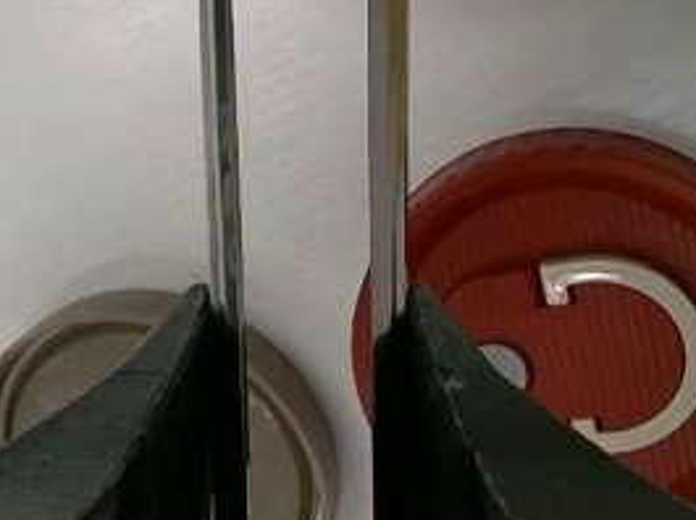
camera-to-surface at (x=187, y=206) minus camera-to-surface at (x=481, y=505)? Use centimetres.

Roughly 22.0 centimetres

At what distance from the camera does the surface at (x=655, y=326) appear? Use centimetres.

Roughly 26.4 centimetres

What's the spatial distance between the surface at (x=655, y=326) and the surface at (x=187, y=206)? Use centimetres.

Roughly 13.2 centimetres

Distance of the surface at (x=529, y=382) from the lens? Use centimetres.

Roughly 27.8 centimetres

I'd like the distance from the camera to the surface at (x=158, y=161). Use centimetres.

Roughly 29.3 centimetres

